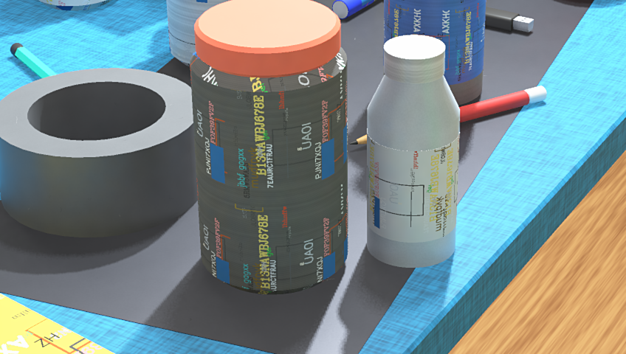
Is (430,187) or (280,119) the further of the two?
(430,187)

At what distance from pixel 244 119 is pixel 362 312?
0.374ft

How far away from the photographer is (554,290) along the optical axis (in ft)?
6.689

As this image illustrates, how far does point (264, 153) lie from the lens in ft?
2.339

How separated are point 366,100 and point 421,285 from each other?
0.220 metres

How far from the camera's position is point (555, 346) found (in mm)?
1920

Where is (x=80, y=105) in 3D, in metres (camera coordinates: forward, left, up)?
(0.875, 0.134, 0.041)

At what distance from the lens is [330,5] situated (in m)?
1.101

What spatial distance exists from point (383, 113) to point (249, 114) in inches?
3.02

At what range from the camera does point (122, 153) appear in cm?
79.1

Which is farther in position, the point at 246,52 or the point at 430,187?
the point at 430,187

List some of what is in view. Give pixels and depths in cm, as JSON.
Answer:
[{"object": "pencil", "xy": [30, 60], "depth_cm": 100.1}, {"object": "bottle", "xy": [413, 157], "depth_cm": 74.8}]

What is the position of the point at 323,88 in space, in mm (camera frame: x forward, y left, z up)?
(709, -5, 41)

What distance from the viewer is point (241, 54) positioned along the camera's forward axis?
2.279 ft

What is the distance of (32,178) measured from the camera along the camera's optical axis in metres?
0.802

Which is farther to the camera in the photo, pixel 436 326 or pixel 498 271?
pixel 498 271

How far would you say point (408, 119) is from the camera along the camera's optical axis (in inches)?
29.17

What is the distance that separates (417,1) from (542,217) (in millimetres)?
162
